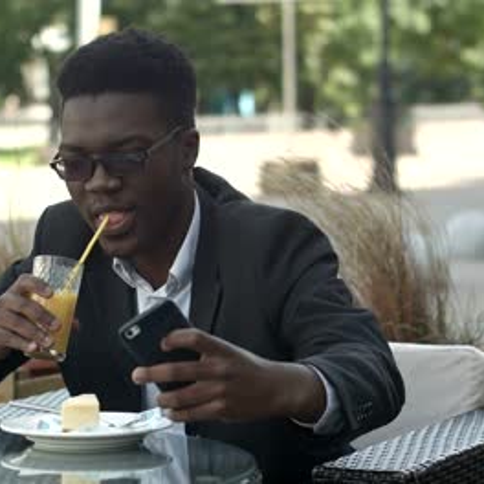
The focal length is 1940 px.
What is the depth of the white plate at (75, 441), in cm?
341.0
